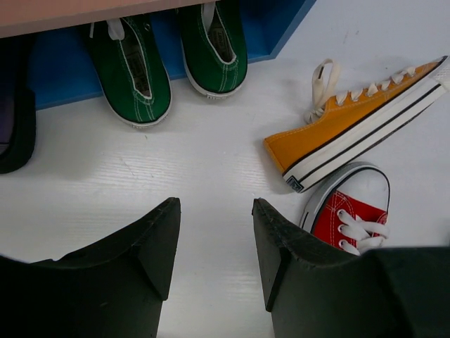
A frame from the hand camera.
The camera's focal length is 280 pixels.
- If the orange shoe near x=349, y=122 and the green shoe near x=121, y=45 were accidentally swapped, on which side of the green shoe near x=121, y=45 would the orange shoe near x=349, y=122 then be, left or right?
(A) right (B) left
- (B)
- If you tore the picture into two strips with a vertical tear separating the red shoe near x=346, y=213 from the green shoe near x=121, y=45, which strip would the red shoe near x=346, y=213 be on, the right or left strip?
(A) right (B) left
- (A)
- In the camera's view, which way, left or right, should the red shoe near x=346, y=213 be pushed to move it toward the gripper?
(A) left (B) right
- (A)
- If I pad the canvas so the orange shoe near x=349, y=122 ends up centred, which side needs the extra padding, right or left?
(A) right (B) left
- (A)
- Cropping away the upper part of the picture bit by bit, which of the red shoe near x=346, y=213 or the green shoe near x=121, y=45 is the last to remain?
(A) the green shoe (B) the red shoe
- (B)
